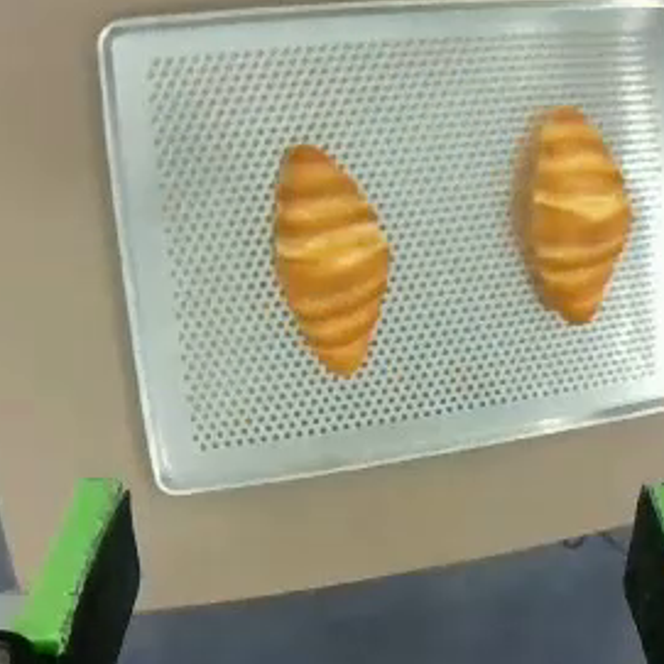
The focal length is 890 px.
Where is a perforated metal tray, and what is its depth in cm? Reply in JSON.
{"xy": [422, 94], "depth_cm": 57.1}
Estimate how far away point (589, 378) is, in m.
0.630
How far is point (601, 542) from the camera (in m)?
1.723
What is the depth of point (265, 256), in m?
0.563
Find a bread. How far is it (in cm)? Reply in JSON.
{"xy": [329, 246], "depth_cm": 52.5}
